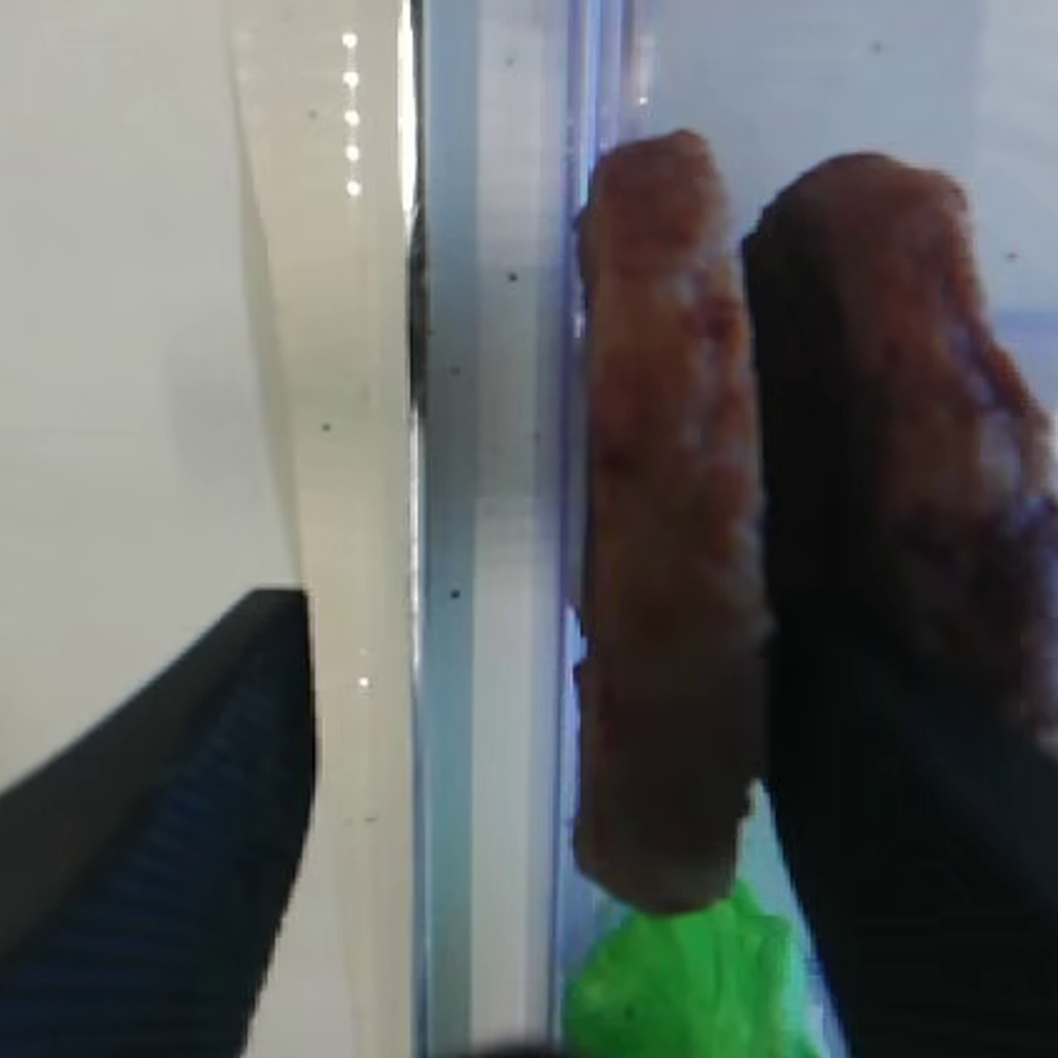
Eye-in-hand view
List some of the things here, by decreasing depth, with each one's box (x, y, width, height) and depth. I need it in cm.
1. green lettuce: [563, 883, 252, 175]; 20.3 cm
2. brown sausage: [573, 133, 197, 780]; 10.3 cm

